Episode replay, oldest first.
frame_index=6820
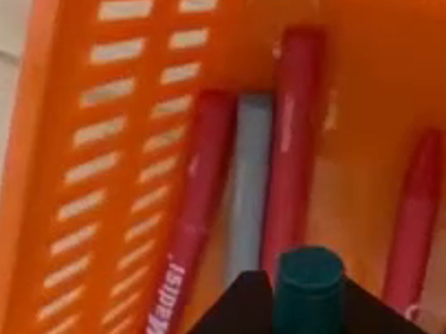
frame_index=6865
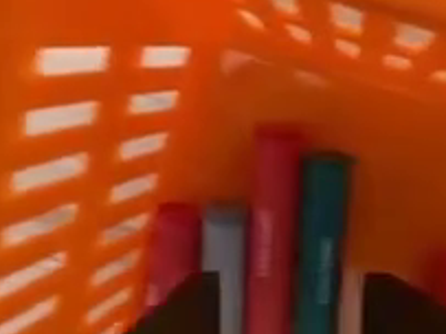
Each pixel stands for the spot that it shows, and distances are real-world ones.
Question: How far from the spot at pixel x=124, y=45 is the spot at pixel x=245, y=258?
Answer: Around 4.5 centimeters.

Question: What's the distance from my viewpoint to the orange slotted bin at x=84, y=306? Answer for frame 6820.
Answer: That's 14.2 centimeters.

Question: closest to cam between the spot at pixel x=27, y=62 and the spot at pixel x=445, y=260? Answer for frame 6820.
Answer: The spot at pixel x=27, y=62 is nearer the lens.

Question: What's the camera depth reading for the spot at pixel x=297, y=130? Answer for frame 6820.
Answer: 14.4 centimeters, roughly.

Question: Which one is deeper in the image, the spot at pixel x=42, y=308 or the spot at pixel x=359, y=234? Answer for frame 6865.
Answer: That would be the spot at pixel x=359, y=234.

